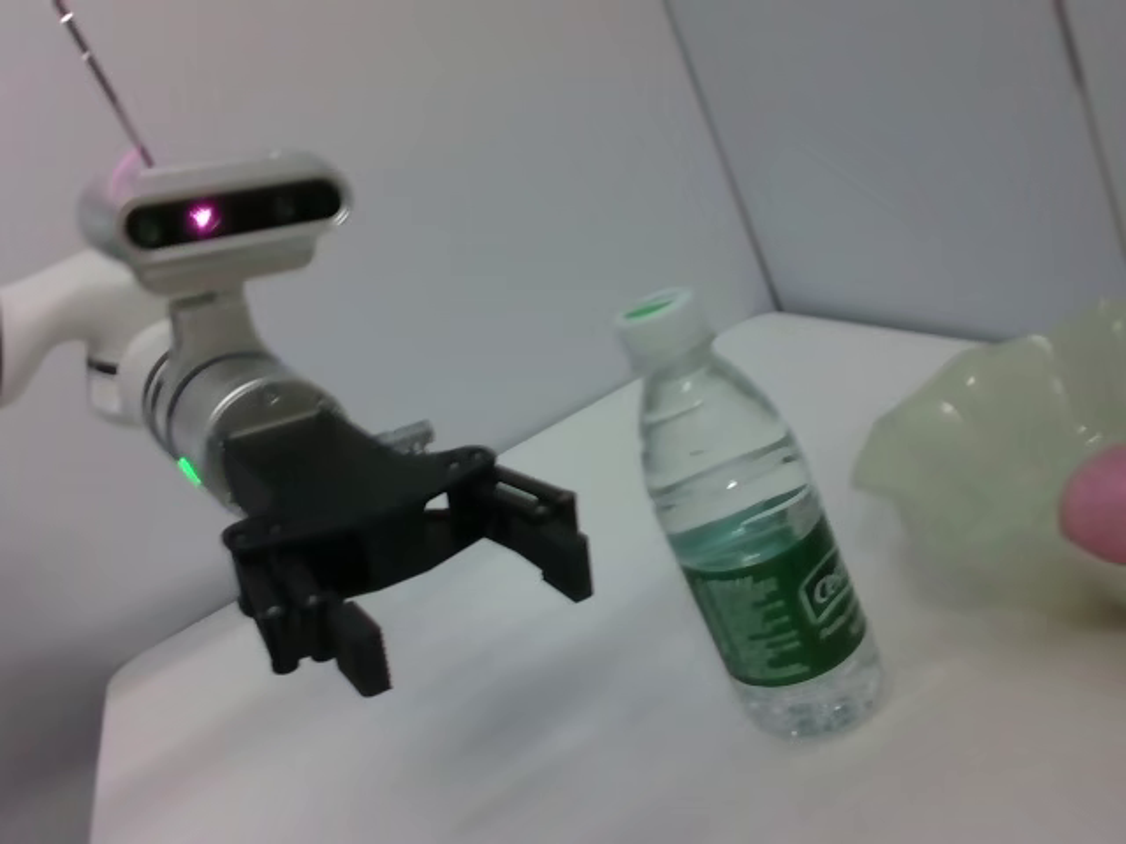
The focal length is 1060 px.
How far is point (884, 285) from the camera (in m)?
0.756
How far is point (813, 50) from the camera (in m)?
0.691
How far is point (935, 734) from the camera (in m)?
0.391
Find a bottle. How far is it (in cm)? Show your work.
Position in the image: (759, 545)
Edges: (656, 296), (825, 733)
Size in the image = √((825 - 656)² + (733 - 296)²) = 469 px
Real size ≈ 18.2 cm
Distance = focal length × real size / size in the image = 1060 × 18.2 / 469 = 41.1 cm
